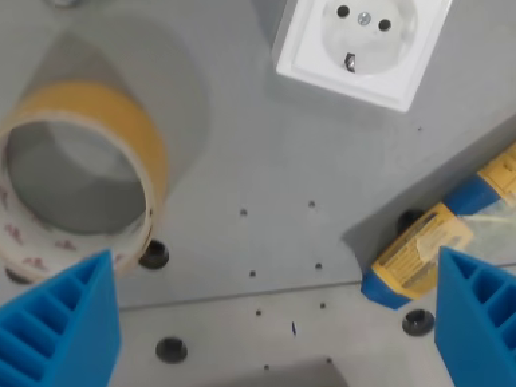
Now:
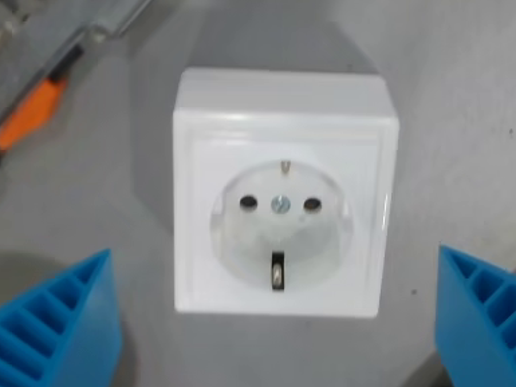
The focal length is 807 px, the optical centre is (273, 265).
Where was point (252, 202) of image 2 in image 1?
[345, 12]
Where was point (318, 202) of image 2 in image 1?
[389, 24]
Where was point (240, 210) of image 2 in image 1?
[336, 15]
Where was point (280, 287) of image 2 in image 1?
[352, 70]
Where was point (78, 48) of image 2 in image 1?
out of view
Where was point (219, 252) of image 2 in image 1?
[321, 33]
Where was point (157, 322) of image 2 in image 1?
[234, 103]
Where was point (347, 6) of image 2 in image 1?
out of view
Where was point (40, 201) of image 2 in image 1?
out of view
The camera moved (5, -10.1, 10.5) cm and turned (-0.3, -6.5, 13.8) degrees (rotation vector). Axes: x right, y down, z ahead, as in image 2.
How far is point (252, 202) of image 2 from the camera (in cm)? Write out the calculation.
Same point in image 1: (345, 12)
Lens distortion: small
Without the rotation = (345, 12) rotated by (0.3, 6.5, -13.8) degrees = (374, -17)
Disparity in y = -17 − 202 = -219 px
Pixels from centre = -17 − 265 = -282 px
Depth = (focal length × move down − pixels from centre × move ahead) ÷ disparity = (807 × (-10.1) − (-282) × 10.5) ÷ (-219) = (-8150.7 − (-2961)) ÷ (-219) = -5189.7 ÷ (-219) = 23.7 cm
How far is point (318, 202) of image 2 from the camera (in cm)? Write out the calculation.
Same point in image 1: (389, 24)
Lens distortion: small
Without the rotation = (389, 24) rotated by (0.3, 6.5, -13.8) degrees = (420, -17)
Disparity in y = -17 − 202 = -219 px
Pixels from centre = -17 − 265 = -282 px
Depth = (focal length × move down − pixels from centre × move ahead) ÷ disparity = (807 × (-10.1) − (-282) × 10.5) ÷ (-219) = (-8150.7 − (-2961)) ÷ (-219) = -5189.7 ÷ (-219) = 23.7 cm
